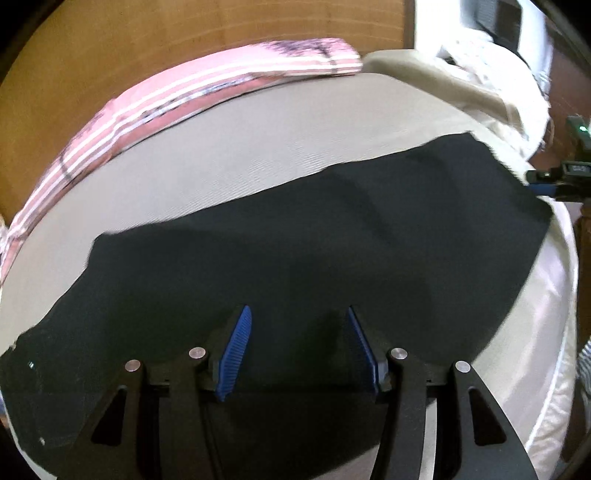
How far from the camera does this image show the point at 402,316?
0.132 m

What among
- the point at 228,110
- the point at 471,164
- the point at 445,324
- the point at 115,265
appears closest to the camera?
the point at 445,324

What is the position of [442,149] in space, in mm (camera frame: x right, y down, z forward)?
(187, -130, 230)

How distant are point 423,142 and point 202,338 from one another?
0.329 m

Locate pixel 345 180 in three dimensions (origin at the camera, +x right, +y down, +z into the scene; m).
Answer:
(0.045, -0.065, 0.202)

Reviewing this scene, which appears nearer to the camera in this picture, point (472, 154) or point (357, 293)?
point (357, 293)

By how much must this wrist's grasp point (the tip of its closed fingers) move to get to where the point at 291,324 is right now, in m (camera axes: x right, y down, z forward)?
(-0.003, 0.010, 0.002)

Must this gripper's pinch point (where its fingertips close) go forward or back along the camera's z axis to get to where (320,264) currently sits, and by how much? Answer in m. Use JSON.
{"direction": "forward", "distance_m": 0.023}

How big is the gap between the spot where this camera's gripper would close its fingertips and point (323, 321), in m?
0.018

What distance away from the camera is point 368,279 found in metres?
0.147

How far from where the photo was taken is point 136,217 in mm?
200

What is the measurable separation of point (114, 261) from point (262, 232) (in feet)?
0.460

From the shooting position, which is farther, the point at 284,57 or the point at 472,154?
the point at 284,57

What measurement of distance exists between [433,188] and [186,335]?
24.7 cm

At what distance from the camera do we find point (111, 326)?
0.418 ft

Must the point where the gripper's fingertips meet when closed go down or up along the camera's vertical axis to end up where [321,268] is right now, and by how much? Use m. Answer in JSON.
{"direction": "up", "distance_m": 0.022}

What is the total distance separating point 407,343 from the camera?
122mm

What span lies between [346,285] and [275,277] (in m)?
0.047

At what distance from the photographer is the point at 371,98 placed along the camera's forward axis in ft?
1.086

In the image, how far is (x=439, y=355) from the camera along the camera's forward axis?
114 mm

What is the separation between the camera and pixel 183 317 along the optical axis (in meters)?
0.135

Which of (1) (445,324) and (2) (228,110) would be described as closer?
(1) (445,324)

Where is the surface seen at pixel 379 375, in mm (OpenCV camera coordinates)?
(28, 43, 66)

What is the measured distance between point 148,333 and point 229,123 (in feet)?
0.973

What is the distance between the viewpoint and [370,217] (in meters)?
0.174

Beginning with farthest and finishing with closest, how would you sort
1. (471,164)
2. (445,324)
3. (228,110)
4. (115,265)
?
1. (228,110)
2. (471,164)
3. (115,265)
4. (445,324)

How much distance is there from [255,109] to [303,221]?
25.5cm
